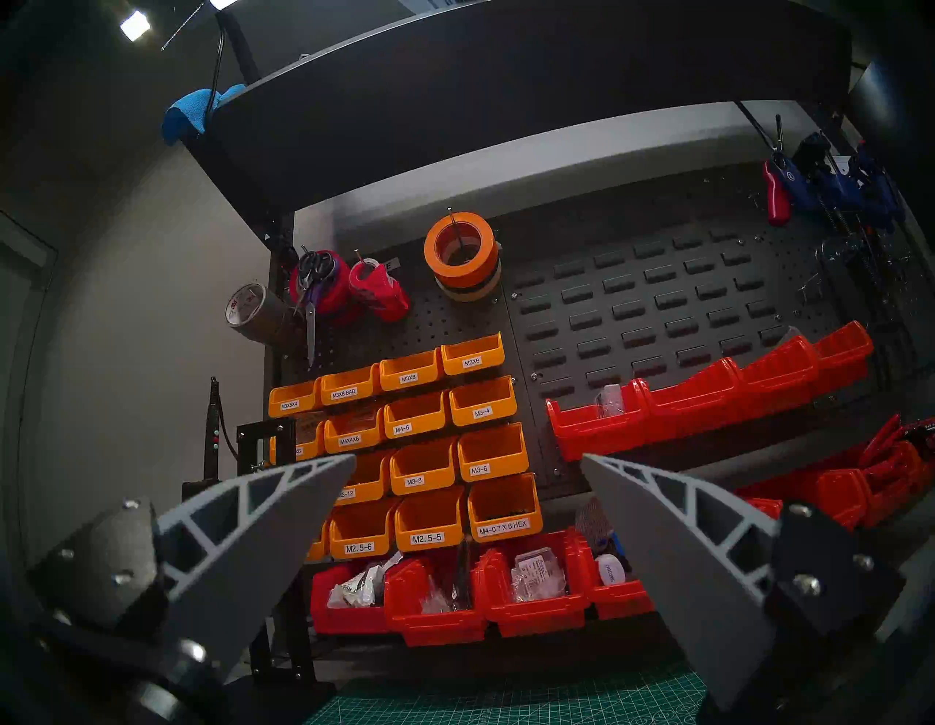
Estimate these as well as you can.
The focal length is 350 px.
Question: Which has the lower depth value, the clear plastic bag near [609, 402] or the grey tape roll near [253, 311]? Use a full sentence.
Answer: Comparing the clear plastic bag near [609, 402] and the grey tape roll near [253, 311], the smaller distance from the camera belongs to the clear plastic bag.

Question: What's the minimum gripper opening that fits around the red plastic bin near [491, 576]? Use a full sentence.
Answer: To grasp the red plastic bin near [491, 576], the gripper must open about 10.5 cm.

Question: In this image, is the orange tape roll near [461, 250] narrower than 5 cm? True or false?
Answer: false

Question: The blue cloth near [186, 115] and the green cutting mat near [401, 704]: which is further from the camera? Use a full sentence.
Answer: Comparing how far the blue cloth near [186, 115] and the green cutting mat near [401, 704] are from the camera, the farther is the blue cloth.

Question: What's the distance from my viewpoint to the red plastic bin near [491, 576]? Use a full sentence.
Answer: The distance from the camera to the red plastic bin near [491, 576] comes out to 34.9 cm.

